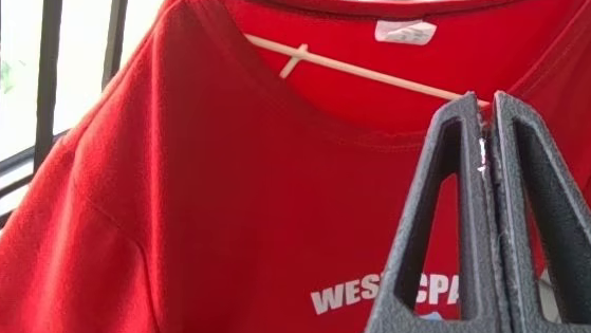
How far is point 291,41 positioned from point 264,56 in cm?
1.5

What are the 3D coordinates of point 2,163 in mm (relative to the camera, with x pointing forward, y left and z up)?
(1196, 454, 7)

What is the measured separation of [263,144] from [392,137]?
0.229ft

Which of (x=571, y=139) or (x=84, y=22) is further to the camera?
(x=84, y=22)

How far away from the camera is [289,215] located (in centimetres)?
39.3

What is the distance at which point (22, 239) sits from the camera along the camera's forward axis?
38.4 cm

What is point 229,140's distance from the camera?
364 mm

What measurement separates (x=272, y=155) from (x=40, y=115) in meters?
0.845

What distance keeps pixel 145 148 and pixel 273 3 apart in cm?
9.5

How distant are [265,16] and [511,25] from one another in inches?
5.35

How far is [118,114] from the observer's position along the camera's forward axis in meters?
0.350

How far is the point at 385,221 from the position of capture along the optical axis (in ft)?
1.327

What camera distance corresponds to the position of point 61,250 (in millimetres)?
371

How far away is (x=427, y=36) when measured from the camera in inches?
14.26

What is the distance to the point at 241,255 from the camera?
397 millimetres

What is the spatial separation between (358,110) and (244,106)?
63 mm

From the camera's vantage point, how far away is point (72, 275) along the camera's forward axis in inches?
14.69

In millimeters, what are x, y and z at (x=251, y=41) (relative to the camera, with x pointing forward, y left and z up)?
(346, 20, 62)

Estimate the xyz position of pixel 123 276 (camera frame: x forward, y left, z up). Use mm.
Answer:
(381, 86, -57)

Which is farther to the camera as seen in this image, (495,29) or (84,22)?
(84,22)

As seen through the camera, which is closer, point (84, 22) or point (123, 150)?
point (123, 150)
